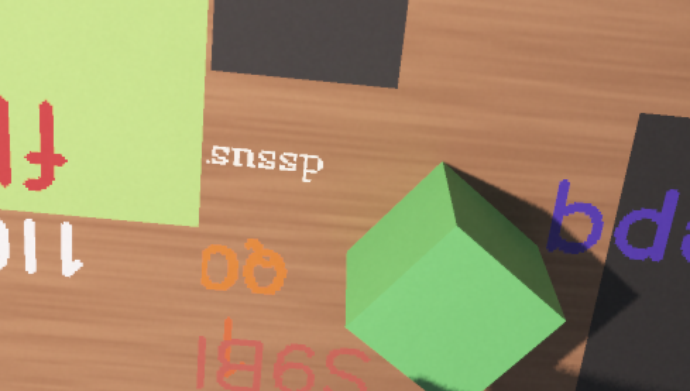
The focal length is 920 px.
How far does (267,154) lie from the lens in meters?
0.189

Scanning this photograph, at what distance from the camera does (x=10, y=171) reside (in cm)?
19.1

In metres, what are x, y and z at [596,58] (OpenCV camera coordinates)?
(0.050, -0.027, 0.179)

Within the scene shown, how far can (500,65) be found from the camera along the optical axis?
0.591ft

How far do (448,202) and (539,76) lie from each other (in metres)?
0.033

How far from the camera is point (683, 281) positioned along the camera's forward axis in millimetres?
201

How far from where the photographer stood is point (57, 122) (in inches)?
7.33

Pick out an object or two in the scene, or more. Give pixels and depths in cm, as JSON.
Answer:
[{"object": "block", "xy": [449, 290], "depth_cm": 16.8}]

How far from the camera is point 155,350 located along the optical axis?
0.210m

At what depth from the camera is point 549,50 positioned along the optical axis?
0.586ft

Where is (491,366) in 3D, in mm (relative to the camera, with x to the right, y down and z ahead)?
(28, 32, 175)

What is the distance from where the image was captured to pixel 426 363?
6.90 inches
